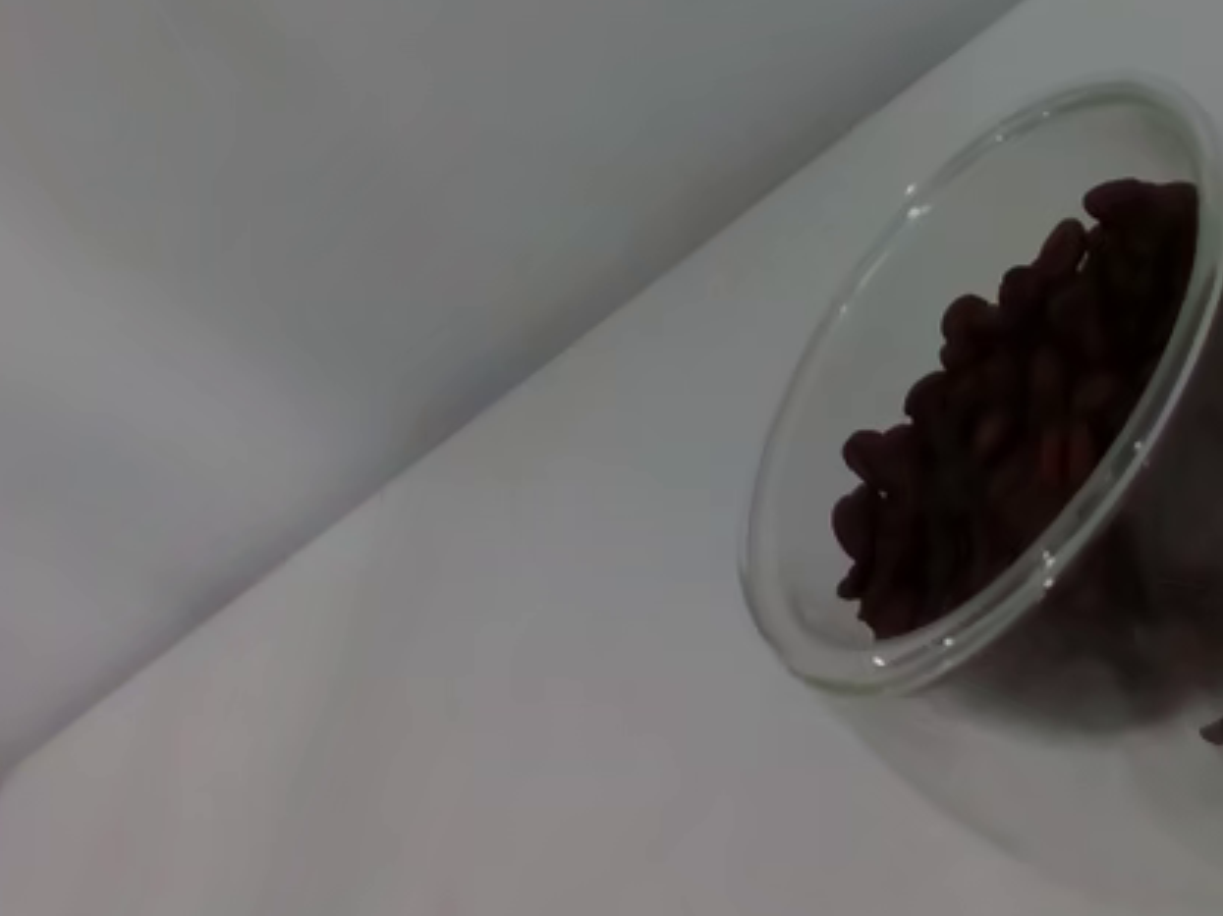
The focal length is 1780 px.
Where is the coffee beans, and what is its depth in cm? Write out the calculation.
Location: (1015, 387)
Endpoints: (857, 604), (1174, 186)
Size in the image = sqrt((1174 - 857)**2 + (604 - 186)**2) = 525 px
True size ~ 6.7 cm
Depth = focal length * true size / size in the image = 1780 * 6.7 / 525 = 22.7 cm
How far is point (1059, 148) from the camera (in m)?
0.236
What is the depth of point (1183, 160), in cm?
22.0
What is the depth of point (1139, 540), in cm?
18.7
